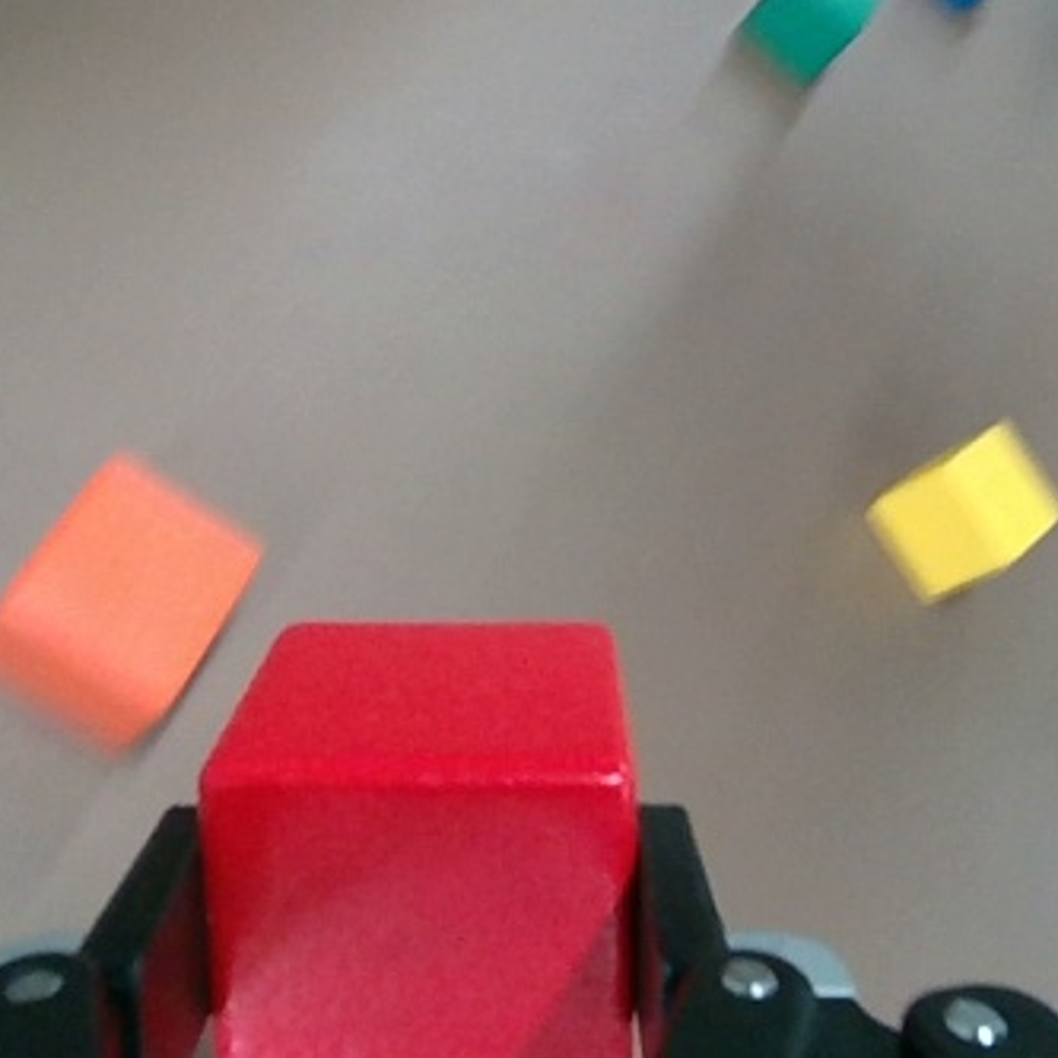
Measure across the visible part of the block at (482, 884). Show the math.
Real size ≈ 4.9 cm
Endpoints: (204, 884), (633, 884)
Apparent size = 633 - 204 = 429 px
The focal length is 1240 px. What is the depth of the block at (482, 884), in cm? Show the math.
Distance = focal length * real size / apparent size = 1240 * 4.9 / 429 = 14.2 cm
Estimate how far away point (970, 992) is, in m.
0.109
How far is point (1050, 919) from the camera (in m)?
0.489
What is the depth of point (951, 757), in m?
0.503
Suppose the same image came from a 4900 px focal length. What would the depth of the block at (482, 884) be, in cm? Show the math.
Distance = focal length * real size / apparent size = 4900 * 4.9 / 429 = 56.0 cm
